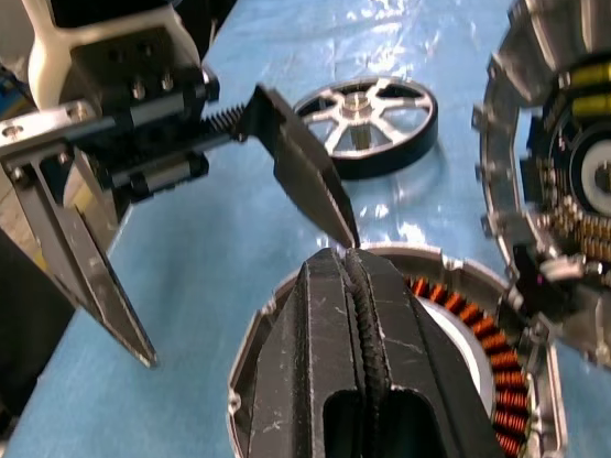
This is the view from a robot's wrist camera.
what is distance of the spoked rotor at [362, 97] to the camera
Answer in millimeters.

Around 246 mm.

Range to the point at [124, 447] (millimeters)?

I'd say 162 mm.

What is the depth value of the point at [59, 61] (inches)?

It's about 5.8 in away.

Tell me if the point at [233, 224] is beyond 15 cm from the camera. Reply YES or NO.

YES

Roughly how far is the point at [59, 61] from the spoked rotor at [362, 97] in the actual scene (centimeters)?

About 15.5 cm, straight-line.

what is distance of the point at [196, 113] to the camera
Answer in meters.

Roughly 0.163 m from the viewpoint.

